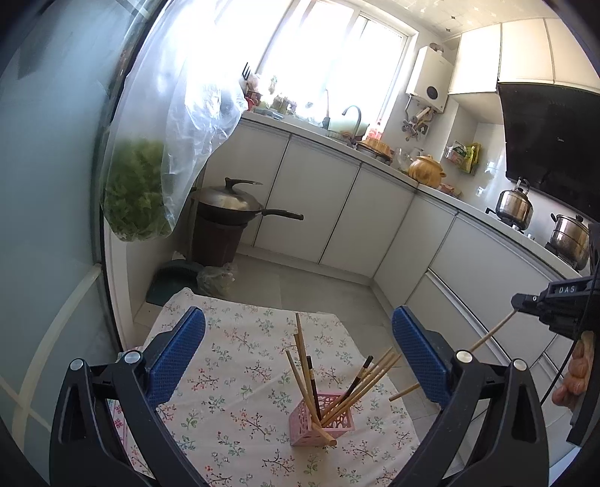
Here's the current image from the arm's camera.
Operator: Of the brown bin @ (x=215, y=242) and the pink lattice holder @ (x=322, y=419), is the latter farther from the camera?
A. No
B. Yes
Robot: A.
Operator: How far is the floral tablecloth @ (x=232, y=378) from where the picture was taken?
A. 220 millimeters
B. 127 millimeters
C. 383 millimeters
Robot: C.
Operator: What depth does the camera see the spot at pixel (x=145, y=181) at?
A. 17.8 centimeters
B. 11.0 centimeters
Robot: A.
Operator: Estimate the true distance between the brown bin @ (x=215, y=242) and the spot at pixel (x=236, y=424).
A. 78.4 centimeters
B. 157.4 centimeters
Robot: A.
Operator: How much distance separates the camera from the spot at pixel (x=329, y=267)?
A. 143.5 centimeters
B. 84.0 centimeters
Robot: A.
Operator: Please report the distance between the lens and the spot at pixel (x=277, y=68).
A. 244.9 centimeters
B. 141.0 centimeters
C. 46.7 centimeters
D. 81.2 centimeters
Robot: B.
